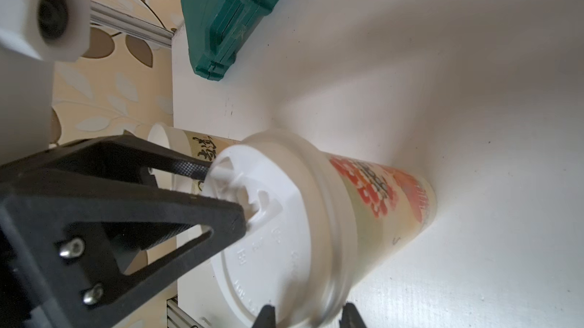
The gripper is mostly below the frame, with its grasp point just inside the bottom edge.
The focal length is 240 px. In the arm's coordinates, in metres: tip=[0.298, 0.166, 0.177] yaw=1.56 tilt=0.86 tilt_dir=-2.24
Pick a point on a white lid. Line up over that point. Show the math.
White lid: pixel (285, 268)
Spot straight below the gripper: (309, 316)
Offset right in the picture ≈ -0.011 m
Offset up in the picture ≈ 0.016 m
Picture right, in the arm's axes = (cos(yaw), sin(yaw)) = (cos(1.56), sin(1.56)) = (0.011, 1.000)
Picture up, in the arm's axes = (-sin(yaw), cos(yaw)) = (-1.000, 0.011)
Move = offset right · picture right + offset up · picture up = -0.011 · (0.011, 1.000) + 0.016 · (-1.000, 0.011) = (-0.016, -0.011) m
New position = tip + move = (0.298, 0.166) + (-0.016, -0.011) = (0.282, 0.155) m
Distance to move = √((-0.016)² + (-0.011)²) = 0.019 m
Lined up to begin with (within 0.02 m)? 0.019 < 0.02, so yes
